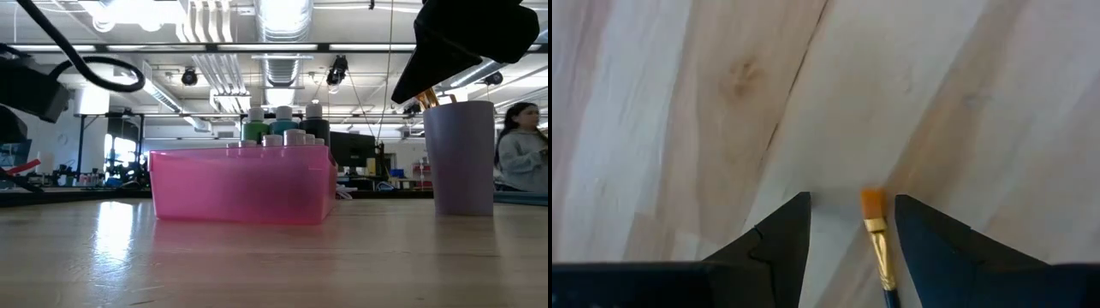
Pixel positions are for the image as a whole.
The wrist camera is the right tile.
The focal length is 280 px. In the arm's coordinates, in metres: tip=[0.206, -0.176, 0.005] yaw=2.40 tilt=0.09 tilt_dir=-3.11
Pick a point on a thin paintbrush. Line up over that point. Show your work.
Thin paintbrush: pixel (876, 236)
Where the gripper would land: (853, 201)
Offset right in the image ≈ 0.009 m
Offset up in the image ≈ -0.013 m
Image right, in the arm's axes = (cos(yaw), sin(yaw)) = (cos(2.40), sin(2.40)) = (-0.737, 0.675)
Image up, in the arm's axes = (-sin(yaw), cos(yaw)) = (-0.675, -0.737)
Move = offset right × image right + offset up × image up = 0.009 × (-0.737, 0.675) + (-0.013) × (-0.675, -0.737) = (0.002, 0.016) m
Target = tip + move = (0.206, -0.176) + (0.002, 0.016) = (0.208, -0.160) m
Length of the move = √(0.002² + 0.016²) = 0.016 m
Lined up already (within 0.02 m)? 0.016 < 0.02, so yes
